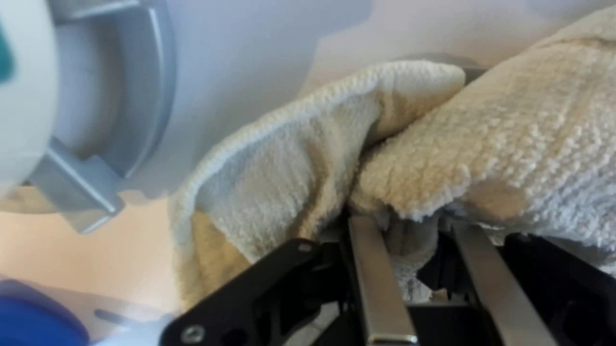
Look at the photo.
[request] If I'm looking through this camera, how far away is the spot at pixel <413, 82> in cm?
[reply] 11.7
[request] Find the distance between the spot at pixel <170, 109> and the camera. [cm]
[reply] 13.3
[request] Range to the spot at pixel <529, 206> in cm?
[reply] 10.3
[request] So how far away from us is the spot at pixel <574, 264> in this picture in cm?
[reply] 10.4
[request] Estimate the camera's range to the spot at pixel <270, 121>. [cm]
[reply] 12.2
[request] I want to know how far the spot at pixel <574, 264> is from the spot at pixel <529, 206>. [cm]
[reply] 2.2
[request] Let me check the distance from the spot at pixel <235, 46> to the spot at pixel <170, 109>. [cm]
[reply] 3.5
